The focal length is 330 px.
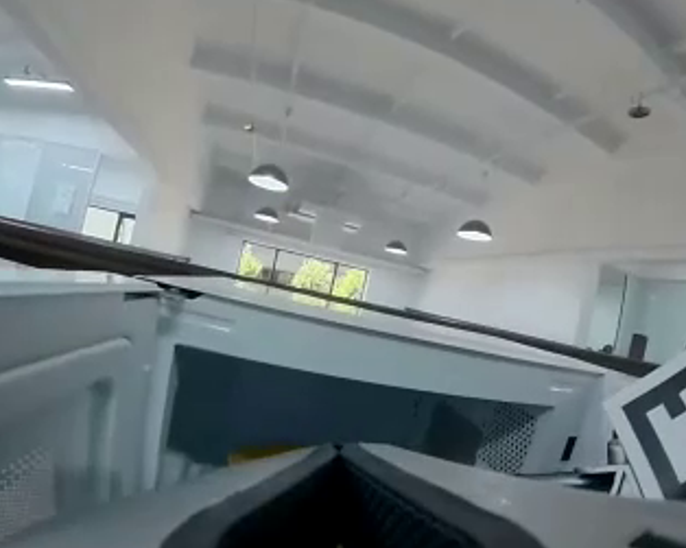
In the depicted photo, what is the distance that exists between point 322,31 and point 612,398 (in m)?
4.013

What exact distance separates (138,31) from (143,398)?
3.796 m

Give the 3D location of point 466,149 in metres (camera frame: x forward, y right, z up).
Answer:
(4.457, 1.783, 1.800)

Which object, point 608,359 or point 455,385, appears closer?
point 455,385

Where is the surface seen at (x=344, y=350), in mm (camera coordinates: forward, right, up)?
(192, 1, -46)

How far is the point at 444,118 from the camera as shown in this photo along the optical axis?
4228 mm

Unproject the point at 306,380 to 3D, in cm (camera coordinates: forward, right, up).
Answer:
(44.8, -5.0, -15.1)

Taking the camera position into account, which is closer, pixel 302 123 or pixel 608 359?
pixel 608 359

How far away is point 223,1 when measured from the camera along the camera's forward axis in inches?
108.70

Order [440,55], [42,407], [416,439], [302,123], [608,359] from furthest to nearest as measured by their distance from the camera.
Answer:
[302,123], [440,55], [608,359], [416,439], [42,407]

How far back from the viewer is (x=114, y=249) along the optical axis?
0.544 m

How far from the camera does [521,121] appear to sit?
12.428ft

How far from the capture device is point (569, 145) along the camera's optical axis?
3900 millimetres

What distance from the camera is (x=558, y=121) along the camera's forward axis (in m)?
3.544

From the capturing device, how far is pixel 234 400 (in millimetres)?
427

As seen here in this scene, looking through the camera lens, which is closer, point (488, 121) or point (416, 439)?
point (416, 439)

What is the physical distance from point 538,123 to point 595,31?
1.564 meters

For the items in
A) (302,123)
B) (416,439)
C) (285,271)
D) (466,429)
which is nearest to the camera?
(466,429)

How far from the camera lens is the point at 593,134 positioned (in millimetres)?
3541

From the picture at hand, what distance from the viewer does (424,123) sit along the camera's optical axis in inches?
169.53

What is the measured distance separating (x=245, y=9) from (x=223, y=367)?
12.888ft

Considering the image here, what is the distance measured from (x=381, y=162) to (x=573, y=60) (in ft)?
10.576

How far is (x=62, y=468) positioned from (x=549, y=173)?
5.875m
